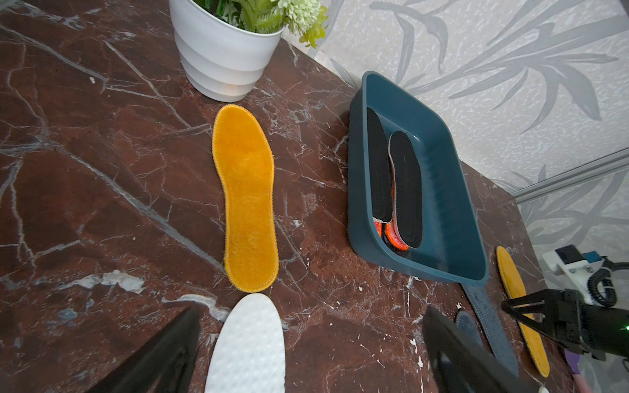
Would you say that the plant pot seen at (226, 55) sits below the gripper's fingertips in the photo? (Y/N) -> N
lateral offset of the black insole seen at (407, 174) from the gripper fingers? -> 177 millimetres right
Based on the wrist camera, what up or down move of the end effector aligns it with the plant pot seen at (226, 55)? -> 108 millimetres up
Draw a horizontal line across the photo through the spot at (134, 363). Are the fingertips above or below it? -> above
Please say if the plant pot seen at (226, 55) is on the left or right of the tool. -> left
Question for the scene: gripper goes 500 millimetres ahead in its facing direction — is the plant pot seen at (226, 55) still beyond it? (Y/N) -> N
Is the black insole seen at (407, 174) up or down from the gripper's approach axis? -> down
